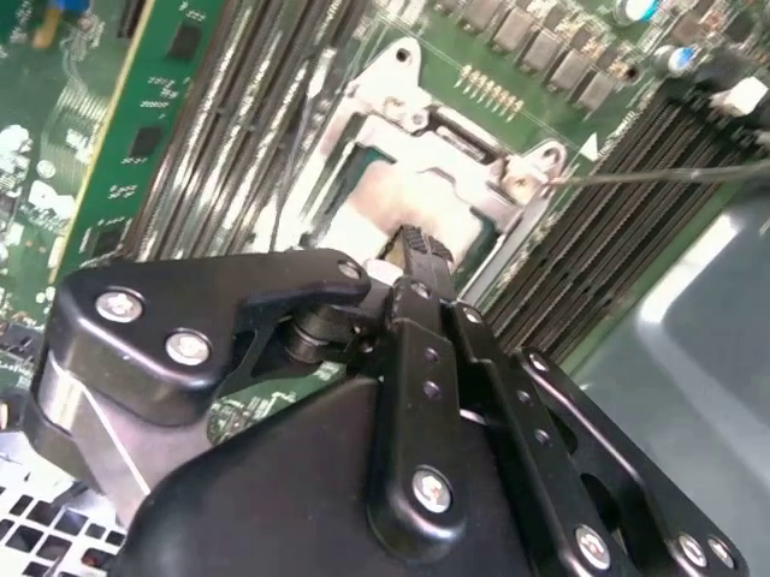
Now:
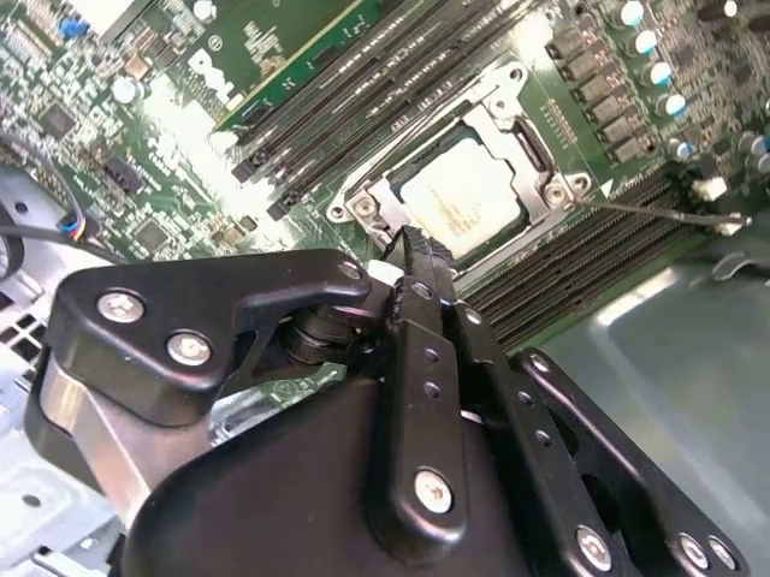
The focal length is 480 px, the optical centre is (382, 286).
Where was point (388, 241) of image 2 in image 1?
hidden
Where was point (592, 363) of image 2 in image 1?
[651, 382]
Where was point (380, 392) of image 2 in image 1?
on the gripper
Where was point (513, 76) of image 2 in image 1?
[401, 58]
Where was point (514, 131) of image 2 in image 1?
[431, 128]
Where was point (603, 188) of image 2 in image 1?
[585, 150]
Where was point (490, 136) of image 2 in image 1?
[401, 148]
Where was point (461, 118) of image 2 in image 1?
[355, 140]
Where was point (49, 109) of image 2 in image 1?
out of view
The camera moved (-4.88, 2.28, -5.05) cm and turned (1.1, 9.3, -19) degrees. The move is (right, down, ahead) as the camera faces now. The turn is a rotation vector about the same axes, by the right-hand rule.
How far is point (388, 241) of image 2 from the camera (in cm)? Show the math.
Same point in image 1: hidden, so can't triangulate
Depth ≈ 21.4 cm
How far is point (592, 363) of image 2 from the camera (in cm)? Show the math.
Same point in image 1: (651, 382)
Lens distortion: small
Without the rotation = (651, 382) rotated by (-1.1, -9.3, 19) degrees = (516, 450)
Parallax in y = 450 - 363 = 87 px
Pixels from centre = 450 - 286 = 164 px
Depth = (focal length · move down - pixels from centre · move ahead) / parallax = (480 · 2.28 - 164 · (-5.05)) / 87 = (1094.4 - (-828.2)) / 87 = 1922.6 / 87 = 22.1 cm
